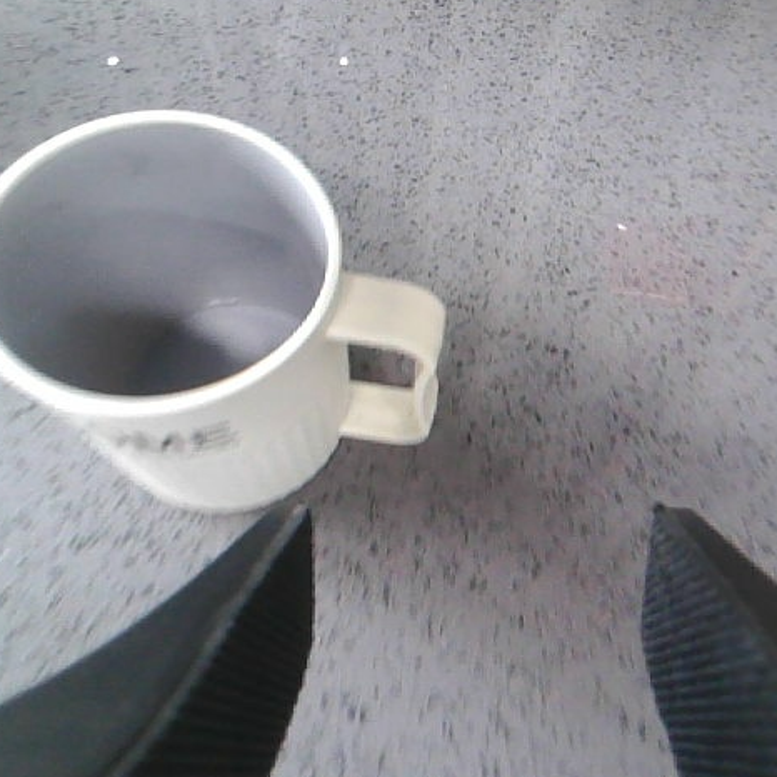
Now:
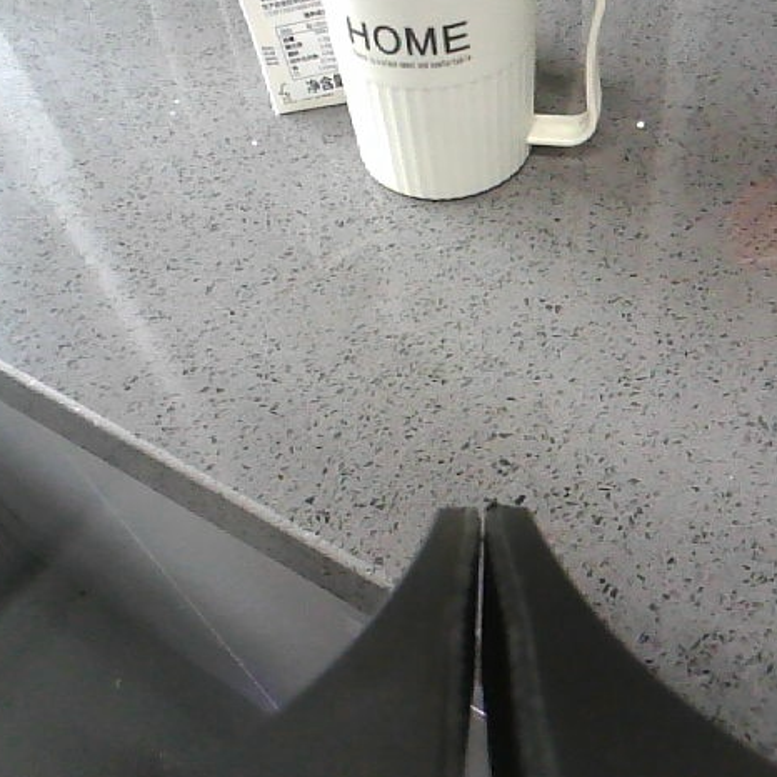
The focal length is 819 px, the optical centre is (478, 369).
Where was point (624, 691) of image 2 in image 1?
on the gripper
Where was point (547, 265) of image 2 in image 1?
[352, 638]
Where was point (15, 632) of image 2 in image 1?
out of view
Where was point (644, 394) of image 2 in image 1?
out of view
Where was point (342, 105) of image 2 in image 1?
hidden
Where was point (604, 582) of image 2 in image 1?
out of view
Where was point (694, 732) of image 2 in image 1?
on the gripper
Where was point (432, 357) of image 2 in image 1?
out of view
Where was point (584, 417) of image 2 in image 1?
out of view
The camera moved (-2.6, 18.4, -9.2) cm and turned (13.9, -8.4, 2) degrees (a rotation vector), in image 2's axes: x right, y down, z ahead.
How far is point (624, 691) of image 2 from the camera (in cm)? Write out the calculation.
In image 1: it moves with the camera, so can't triangulate
Depth ≈ 7.0 cm
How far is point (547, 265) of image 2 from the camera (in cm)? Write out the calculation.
In image 1: (352, 638)
Lens distortion: small
Without the rotation = (352, 638) rotated by (-13.9, 8.4, -2) degrees = (480, 880)
Disparity in y = 880 − 265 = 615 px
Pixels from centre = 880 − 369 = 511 px
Depth = (focal length × move down − pixels from centre × move ahead) / disparity = (819 × 18.4 − 511 × (-9.2)) / 615 = (15069.6 − (-4701.2)) / 615 = 19770.8 / 615 = 32.1 cm
